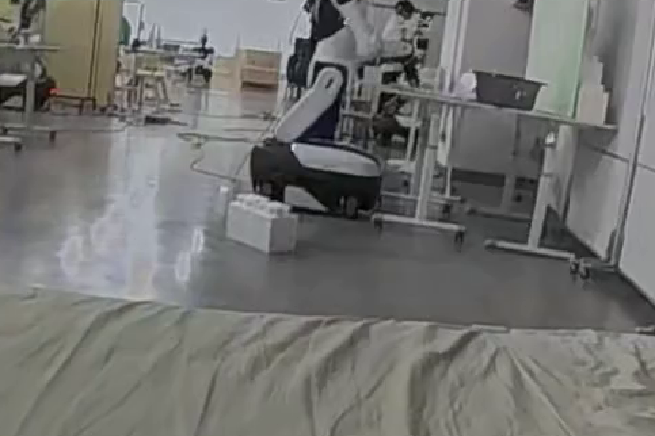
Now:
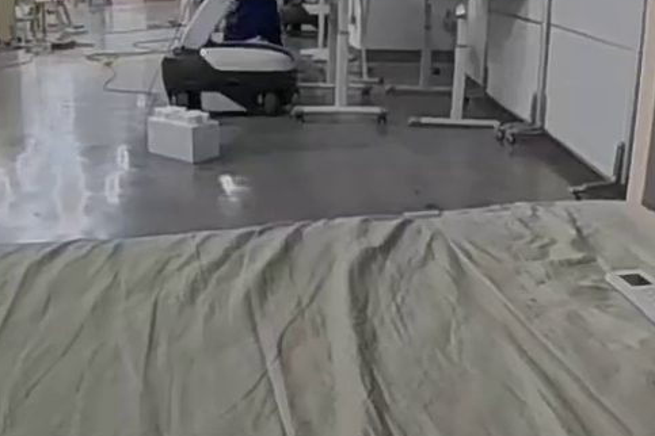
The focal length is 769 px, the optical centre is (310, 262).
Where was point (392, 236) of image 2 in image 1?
[457, 345]
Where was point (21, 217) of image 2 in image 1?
[90, 276]
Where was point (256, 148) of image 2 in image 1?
[332, 248]
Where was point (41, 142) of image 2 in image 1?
[120, 210]
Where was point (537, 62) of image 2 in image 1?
[619, 200]
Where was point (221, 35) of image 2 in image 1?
[313, 133]
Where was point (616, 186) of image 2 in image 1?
out of view
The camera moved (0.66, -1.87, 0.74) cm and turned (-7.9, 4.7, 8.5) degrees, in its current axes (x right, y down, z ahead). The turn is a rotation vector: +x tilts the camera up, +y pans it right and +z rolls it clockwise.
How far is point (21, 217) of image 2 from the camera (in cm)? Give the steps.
Same point in image 1: (90, 276)
Lens distortion: too large to triangulate
Depth by eye ≈ 263.7 cm
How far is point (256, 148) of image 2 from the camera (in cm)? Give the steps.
Same point in image 1: (332, 248)
Lens distortion: small
Corrected for the turn = (332, 248) rotated by (7.9, -4.7, -8.5) degrees = (259, 143)
Parallax in y = 143 - 148 = -5 px, too small to triangulate
Depth by eye ≈ 340.9 cm
